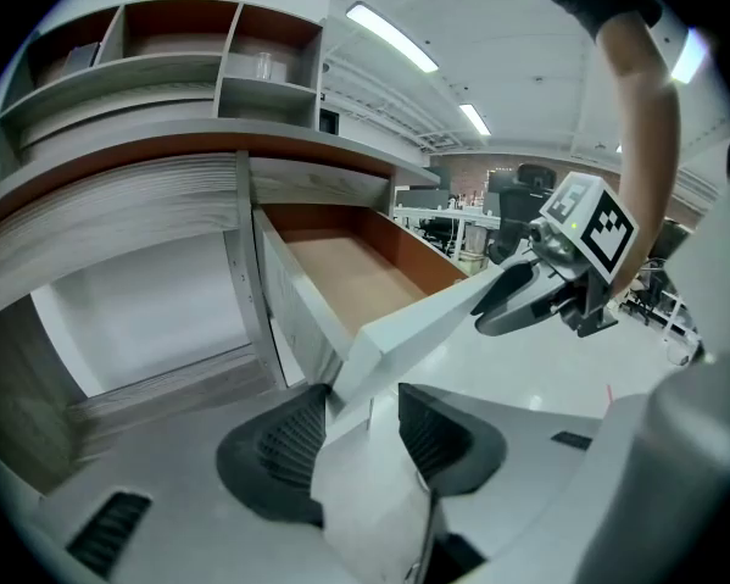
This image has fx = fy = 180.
Pixel (x=248, y=348) sits 421 mm from the camera.
Pixel (x=267, y=259) appears at a camera distance of 140 mm.
In camera coordinates, pixel (x=421, y=205) has a depth of 2290 mm.
